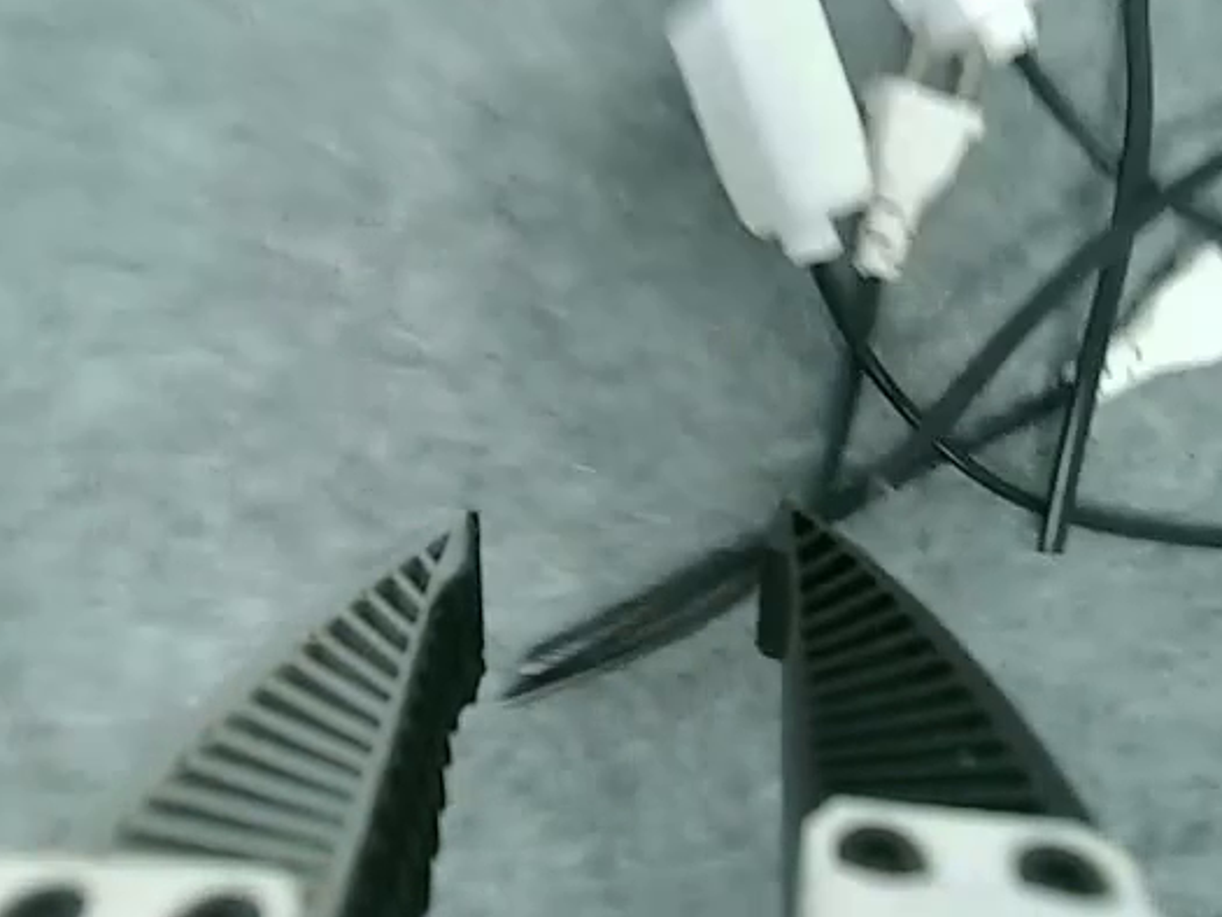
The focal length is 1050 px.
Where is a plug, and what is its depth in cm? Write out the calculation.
Pixel: (752, 45)
Edge pixels: (707, 140), (850, 90)
Size in the image = sqrt((850 - 707)^2 + (140 - 90)^2) = 151 px
Actual size: about 3.1 cm
Distance = focal length * actual size / size in the image = 1050 * 3.1 / 151 = 21.6 cm
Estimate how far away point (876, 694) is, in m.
0.094
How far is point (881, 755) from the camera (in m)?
0.087
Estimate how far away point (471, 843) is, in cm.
22.3
